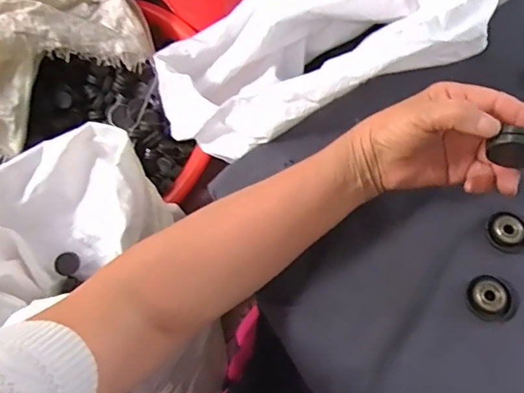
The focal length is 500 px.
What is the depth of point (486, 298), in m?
0.37
